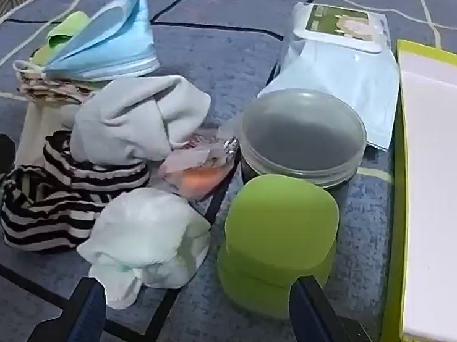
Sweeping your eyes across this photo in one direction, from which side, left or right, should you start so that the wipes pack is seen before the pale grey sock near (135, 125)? Right.
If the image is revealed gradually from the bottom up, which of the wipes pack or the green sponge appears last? The wipes pack.
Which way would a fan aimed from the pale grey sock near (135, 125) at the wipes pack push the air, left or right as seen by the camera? Right.
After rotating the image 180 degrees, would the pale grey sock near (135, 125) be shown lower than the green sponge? Yes.
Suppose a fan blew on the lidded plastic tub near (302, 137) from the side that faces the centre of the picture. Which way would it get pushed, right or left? Right.
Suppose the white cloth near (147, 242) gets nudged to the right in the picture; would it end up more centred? Yes.
